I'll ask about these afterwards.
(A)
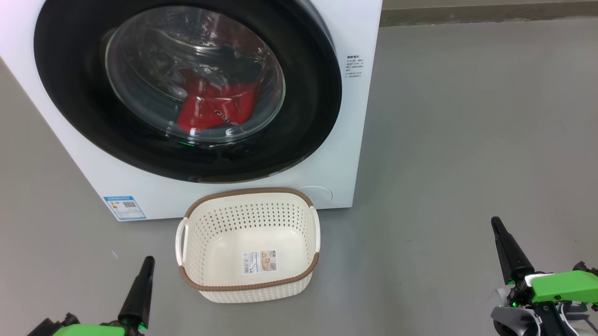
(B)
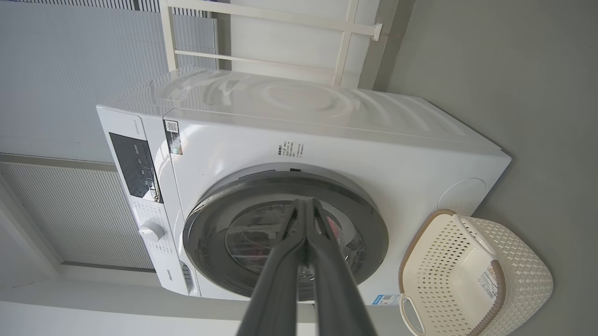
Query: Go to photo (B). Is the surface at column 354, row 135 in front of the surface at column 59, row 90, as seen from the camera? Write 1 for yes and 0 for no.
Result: 1
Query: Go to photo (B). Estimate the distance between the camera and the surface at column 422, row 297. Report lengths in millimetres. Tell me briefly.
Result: 592 millimeters from the camera.
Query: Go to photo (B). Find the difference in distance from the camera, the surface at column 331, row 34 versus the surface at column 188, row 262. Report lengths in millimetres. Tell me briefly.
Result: 571 millimeters.
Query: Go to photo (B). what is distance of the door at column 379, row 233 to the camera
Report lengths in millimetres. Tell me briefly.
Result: 493 millimeters from the camera.
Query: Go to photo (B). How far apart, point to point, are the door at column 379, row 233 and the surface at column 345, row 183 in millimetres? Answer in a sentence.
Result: They're about 144 millimeters apart.
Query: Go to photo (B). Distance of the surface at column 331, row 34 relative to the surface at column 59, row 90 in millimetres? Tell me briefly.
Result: Close to 1636 millimeters.
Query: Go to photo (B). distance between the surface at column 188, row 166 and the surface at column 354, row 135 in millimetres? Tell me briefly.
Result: About 334 millimeters, straight-line.
